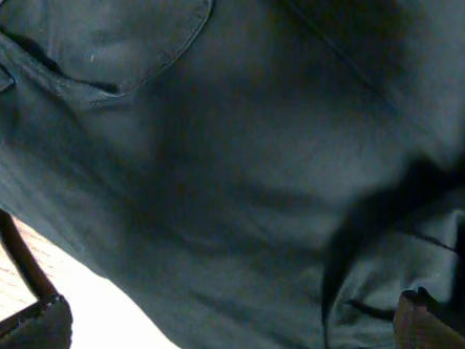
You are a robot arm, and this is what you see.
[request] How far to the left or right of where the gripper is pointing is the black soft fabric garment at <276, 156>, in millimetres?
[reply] right 30 millimetres
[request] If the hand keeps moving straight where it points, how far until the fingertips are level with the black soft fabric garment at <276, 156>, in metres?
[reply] 0.114 metres
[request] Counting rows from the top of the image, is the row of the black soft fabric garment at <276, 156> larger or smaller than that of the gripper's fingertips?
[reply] smaller
